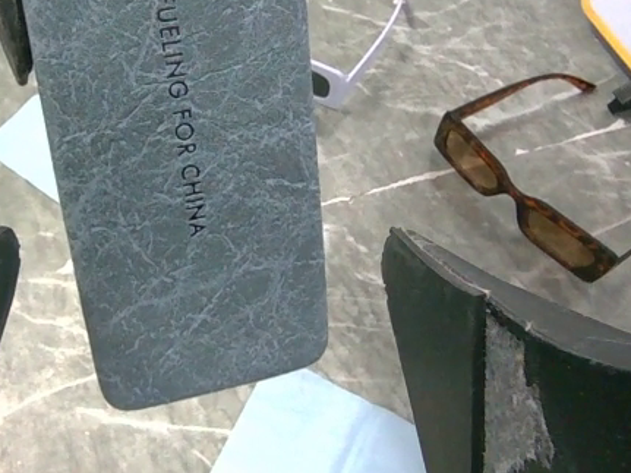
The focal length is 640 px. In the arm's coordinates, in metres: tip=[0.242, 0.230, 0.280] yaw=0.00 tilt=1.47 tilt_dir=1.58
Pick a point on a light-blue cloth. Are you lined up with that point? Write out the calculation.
Light-blue cloth: at (322, 460)
Spot straight below the gripper: (204, 273)
Error right in the picture: about 0.051 m
Error up in the picture: about -0.002 m
Picture right, in the arm's axes = (cos(yaw), sin(yaw)) = (cos(0.00), sin(0.00)) = (1.000, 0.000)
Picture up, in the arm's axes = (-sin(yaw), cos(yaw)) = (0.000, 1.000)
Move = error right * picture right + error up * picture up = 0.051 * (1.000, 0.000) + (-0.002) * (0.000, 1.000) = (0.051, -0.002) m
Target = tip + move = (0.242, 0.230) + (0.051, -0.002) = (0.293, 0.228) m
Length of the move = sqrt(0.051^2 + (-0.002)^2) = 0.051 m
Lined up (within 0.02 m)? 0.051 >= 0.02, so no
